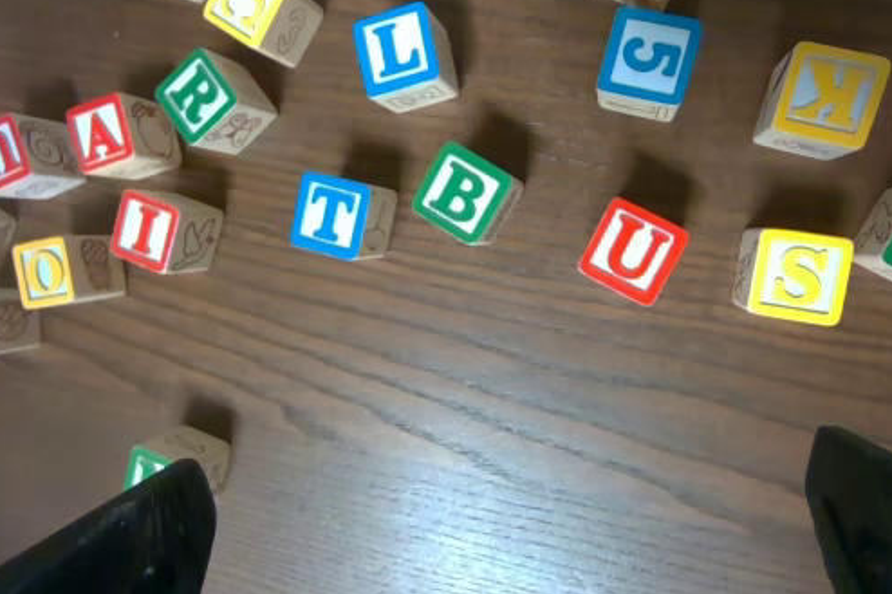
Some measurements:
Which horizontal side of the robot's hand does the yellow-topped end cube at x=795, y=264 occupy in the photo?
right
With fingertips that can travel 20 centimeters in a straight line, would the gripper fail to reach the green-topped cube at x=466, y=195?
nope
would the gripper's fingertips end up beyond the yellow-topped end cube at x=795, y=264 after going 20 centimeters forward?
yep
